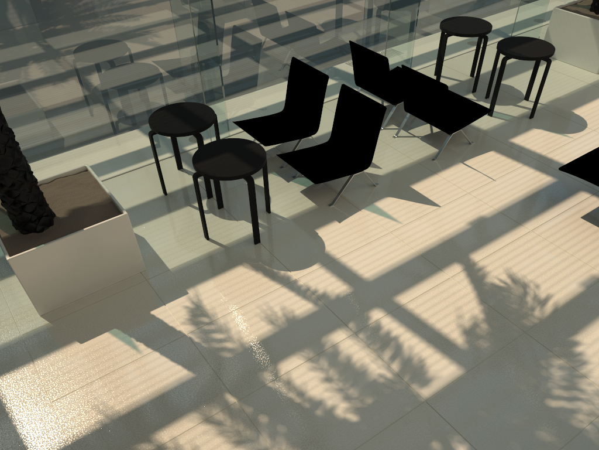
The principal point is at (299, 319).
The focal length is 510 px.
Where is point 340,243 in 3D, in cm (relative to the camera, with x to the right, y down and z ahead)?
(41, -75, 501)

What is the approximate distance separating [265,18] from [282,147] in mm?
1403

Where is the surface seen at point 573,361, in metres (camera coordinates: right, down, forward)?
(2.14, 0.33, 3.98)

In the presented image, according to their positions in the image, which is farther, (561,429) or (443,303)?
(443,303)

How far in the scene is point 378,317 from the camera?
434 cm

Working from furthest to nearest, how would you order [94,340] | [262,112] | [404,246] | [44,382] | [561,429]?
1. [262,112]
2. [404,246]
3. [94,340]
4. [44,382]
5. [561,429]

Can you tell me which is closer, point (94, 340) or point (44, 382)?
point (44, 382)

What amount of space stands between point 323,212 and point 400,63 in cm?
312

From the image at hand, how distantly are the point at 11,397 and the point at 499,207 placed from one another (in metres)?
4.86

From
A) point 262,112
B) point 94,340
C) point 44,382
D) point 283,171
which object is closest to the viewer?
point 44,382

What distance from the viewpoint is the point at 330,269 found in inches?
187

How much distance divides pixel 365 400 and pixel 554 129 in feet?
15.9

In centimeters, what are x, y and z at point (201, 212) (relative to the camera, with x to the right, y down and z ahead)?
(-93, -102, 485)

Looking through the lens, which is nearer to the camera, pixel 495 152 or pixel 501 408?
pixel 501 408

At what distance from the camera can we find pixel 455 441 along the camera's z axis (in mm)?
3545

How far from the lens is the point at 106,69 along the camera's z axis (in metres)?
5.17

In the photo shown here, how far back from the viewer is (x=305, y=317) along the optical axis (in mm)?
4359

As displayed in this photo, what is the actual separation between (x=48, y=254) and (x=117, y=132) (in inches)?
83.9

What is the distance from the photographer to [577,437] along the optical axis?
11.6 feet

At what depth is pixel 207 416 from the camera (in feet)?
12.2

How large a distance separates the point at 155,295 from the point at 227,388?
4.15 ft

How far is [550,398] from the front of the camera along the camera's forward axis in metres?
3.76

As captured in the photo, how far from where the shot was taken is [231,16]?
18.3ft
